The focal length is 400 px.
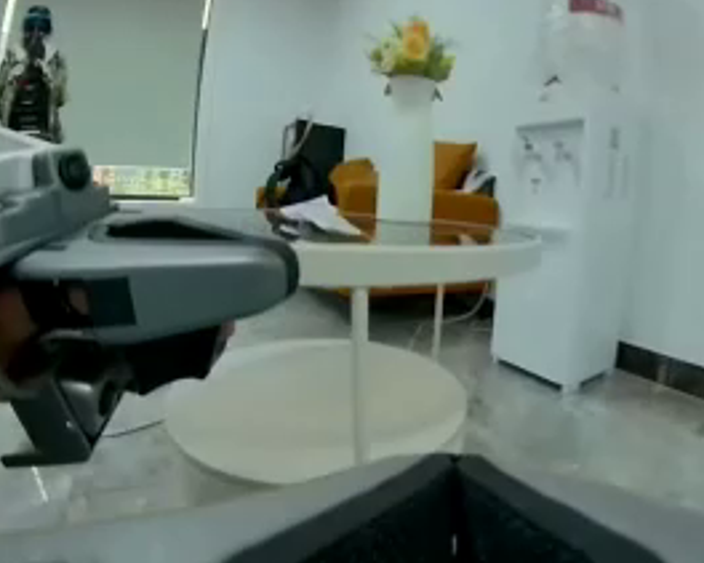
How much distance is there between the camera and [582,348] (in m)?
0.988

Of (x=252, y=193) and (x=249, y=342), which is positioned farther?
(x=252, y=193)

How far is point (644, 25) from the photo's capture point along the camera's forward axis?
0.912 m

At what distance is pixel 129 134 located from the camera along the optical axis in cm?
335.3

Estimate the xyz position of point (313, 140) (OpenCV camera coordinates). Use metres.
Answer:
(-0.333, -1.108, 3.132)

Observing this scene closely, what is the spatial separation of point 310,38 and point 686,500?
13.879ft

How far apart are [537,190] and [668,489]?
0.841 metres

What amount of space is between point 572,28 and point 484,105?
2.492 feet

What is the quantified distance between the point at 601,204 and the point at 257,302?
3.469 feet

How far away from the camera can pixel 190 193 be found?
11.980ft

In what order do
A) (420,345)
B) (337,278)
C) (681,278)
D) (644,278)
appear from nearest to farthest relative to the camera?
(337,278), (681,278), (644,278), (420,345)

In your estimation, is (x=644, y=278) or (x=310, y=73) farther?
(x=310, y=73)

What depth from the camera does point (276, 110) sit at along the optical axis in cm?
363.4

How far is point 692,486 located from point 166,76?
167.20 inches

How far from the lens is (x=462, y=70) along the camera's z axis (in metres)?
1.795

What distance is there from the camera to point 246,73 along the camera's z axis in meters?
3.486

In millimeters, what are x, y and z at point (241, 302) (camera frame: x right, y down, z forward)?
(-42, 8, 156)

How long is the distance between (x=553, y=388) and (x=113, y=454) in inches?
42.52

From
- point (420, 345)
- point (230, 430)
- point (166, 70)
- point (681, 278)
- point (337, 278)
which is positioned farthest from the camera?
point (166, 70)

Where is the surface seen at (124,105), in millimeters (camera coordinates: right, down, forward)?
(-2045, -1467, 3274)

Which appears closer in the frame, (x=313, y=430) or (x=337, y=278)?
(x=337, y=278)

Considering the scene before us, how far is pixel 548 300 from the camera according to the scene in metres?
1.030

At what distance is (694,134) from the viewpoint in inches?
32.39
